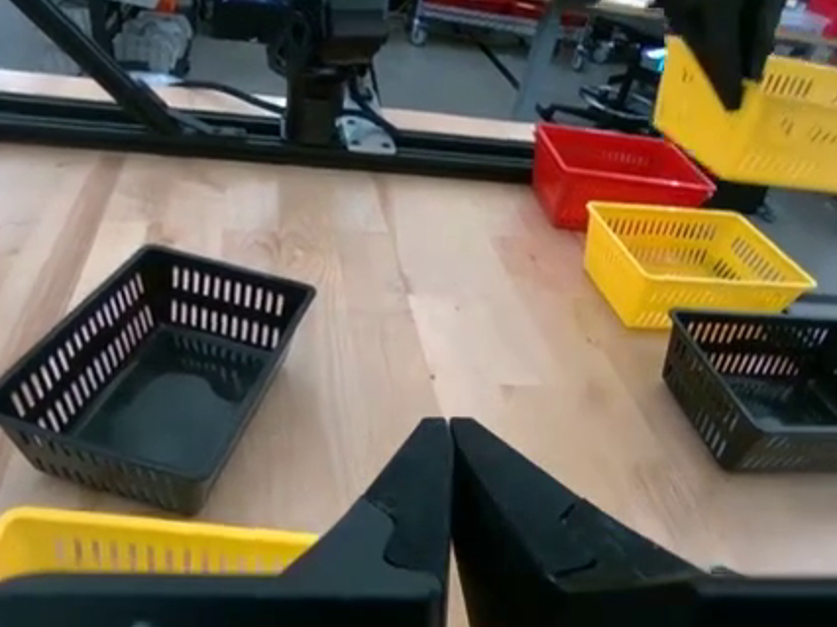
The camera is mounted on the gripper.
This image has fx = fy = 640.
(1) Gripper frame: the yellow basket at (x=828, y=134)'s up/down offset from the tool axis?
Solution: up 3.5 centimetres
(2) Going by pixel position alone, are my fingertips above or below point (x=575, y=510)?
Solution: above
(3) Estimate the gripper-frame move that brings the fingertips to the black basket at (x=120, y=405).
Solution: left 15.8 centimetres; down 10.5 centimetres; forward 21.8 centimetres
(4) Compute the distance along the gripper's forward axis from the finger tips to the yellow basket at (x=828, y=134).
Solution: 28.9 centimetres
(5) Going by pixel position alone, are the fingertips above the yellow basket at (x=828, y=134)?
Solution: no
